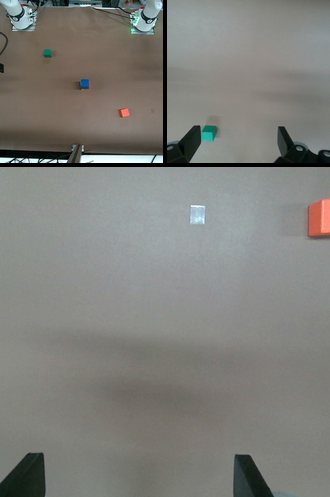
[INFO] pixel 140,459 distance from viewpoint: 640 millimetres.
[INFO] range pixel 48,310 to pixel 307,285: 468 millimetres.
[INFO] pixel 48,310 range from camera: 590 millimetres.
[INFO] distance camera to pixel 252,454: 631 millimetres.
